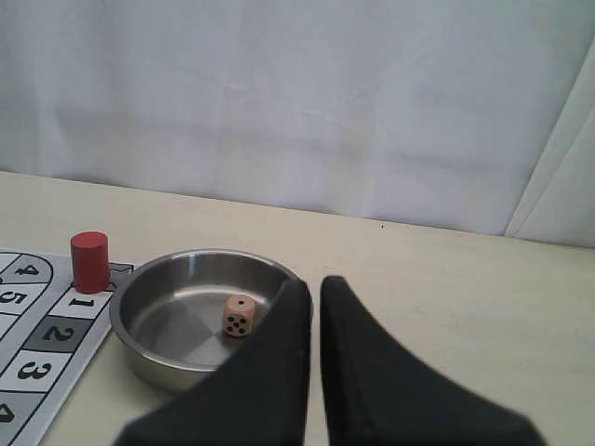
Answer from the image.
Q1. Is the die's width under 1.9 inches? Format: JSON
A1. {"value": true}

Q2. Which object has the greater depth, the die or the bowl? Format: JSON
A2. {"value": "die"}

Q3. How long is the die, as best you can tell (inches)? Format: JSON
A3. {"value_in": 1.6}

